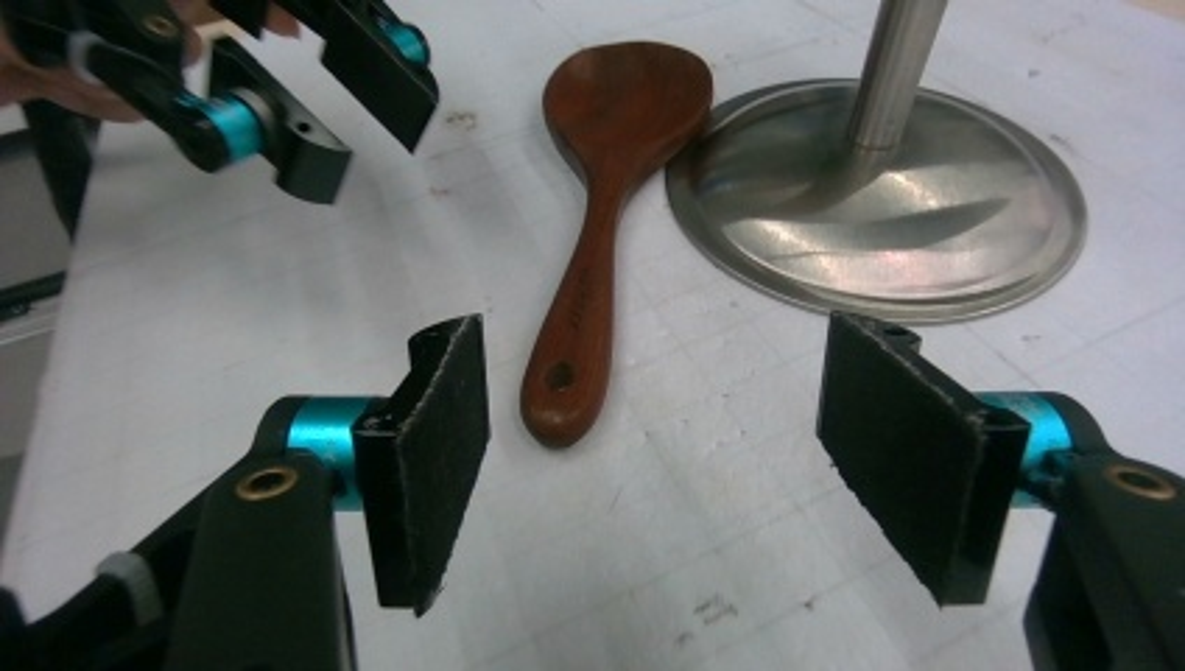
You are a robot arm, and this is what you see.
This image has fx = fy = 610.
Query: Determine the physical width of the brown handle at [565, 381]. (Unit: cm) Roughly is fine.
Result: 2
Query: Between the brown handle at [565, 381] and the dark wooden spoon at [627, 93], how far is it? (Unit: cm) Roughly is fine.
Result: 16
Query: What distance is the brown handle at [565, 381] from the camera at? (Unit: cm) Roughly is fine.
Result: 17
